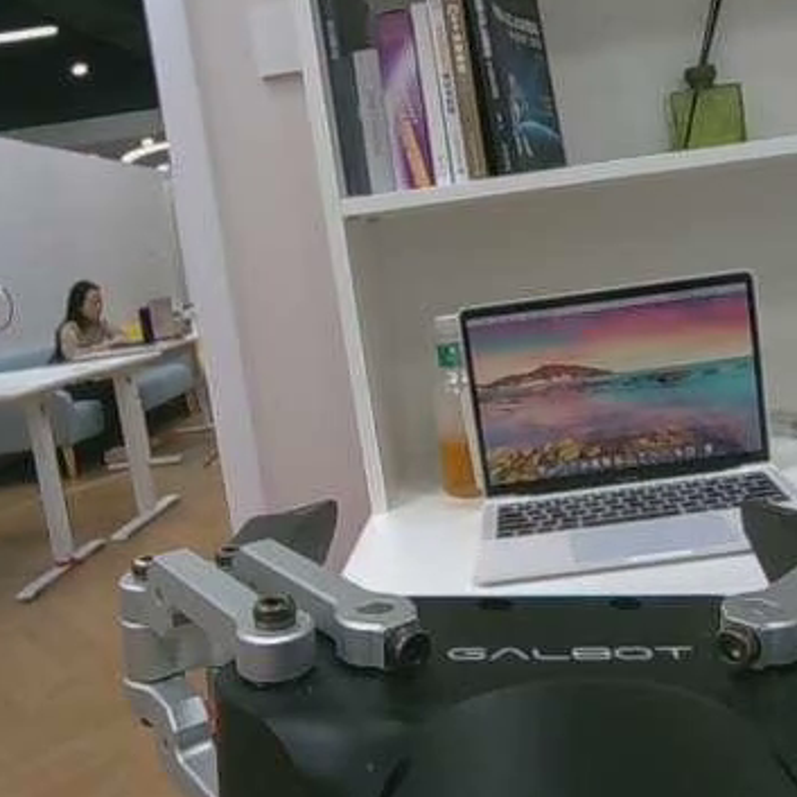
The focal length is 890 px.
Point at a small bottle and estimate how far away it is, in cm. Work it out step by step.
Position in the image: (459, 482)
Edges: (442, 316), (461, 496)
Span in the image = √((461 - 442)² + (496 - 316)²) = 181 px
Physical span ≈ 20.1 cm
Distance from the camera = focal length × physical span / span in the image = 890 × 20.1 / 181 = 98.8 cm
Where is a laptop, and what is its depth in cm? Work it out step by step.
Position in the image: (619, 414)
Edges: (478, 447), (764, 408)
Span in the image = √((764 - 478)² + (447 - 408)²) = 289 px
Physical span ≈ 29.7 cm
Distance from the camera = focal length × physical span / span in the image = 890 × 29.7 / 289 = 91.5 cm
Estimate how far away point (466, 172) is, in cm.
98.9
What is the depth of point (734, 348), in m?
0.902
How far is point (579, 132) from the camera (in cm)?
116.8
